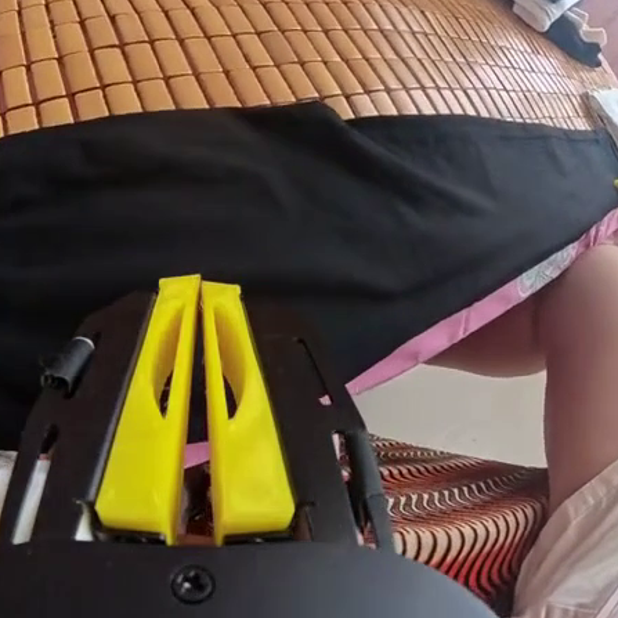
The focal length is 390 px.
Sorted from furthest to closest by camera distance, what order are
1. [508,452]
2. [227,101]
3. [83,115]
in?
[508,452] → [227,101] → [83,115]

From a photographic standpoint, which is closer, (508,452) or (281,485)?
(281,485)

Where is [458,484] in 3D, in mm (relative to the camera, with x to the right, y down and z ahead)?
(188, 208, 440)

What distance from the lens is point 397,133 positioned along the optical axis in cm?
34.1

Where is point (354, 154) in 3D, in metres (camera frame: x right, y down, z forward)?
(0.041, -0.125, 0.307)

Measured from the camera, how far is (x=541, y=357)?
0.564m

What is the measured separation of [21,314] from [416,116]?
0.381 meters

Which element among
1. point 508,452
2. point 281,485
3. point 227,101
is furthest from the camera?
point 508,452

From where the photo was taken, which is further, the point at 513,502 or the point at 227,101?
the point at 513,502

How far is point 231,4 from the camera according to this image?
316 mm

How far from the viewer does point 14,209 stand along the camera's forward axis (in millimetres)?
189

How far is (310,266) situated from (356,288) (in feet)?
0.128

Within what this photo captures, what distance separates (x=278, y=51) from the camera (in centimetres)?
32.3

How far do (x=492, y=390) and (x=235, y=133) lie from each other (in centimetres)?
125.3

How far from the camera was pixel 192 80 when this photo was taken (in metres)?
0.277

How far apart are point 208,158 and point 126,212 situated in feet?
0.235

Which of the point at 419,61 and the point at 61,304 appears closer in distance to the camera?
the point at 61,304

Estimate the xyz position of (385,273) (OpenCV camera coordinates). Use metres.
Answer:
(0.059, -0.027, 0.300)

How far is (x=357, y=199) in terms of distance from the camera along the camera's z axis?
0.991 feet

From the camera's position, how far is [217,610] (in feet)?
0.147

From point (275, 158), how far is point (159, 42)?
0.510 feet

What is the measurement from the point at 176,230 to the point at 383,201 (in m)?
0.170

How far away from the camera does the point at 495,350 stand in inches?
24.83
